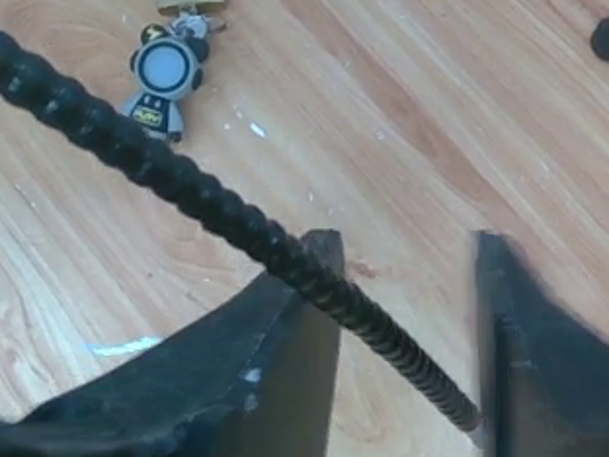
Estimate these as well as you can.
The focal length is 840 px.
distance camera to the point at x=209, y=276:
0.37m
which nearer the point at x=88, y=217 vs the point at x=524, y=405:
the point at x=524, y=405
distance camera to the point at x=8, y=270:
0.38m
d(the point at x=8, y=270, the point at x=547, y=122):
0.24m
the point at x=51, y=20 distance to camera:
0.39m
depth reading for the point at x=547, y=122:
0.36m
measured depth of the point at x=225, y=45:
0.38m
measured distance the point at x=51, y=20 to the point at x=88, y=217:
0.09m
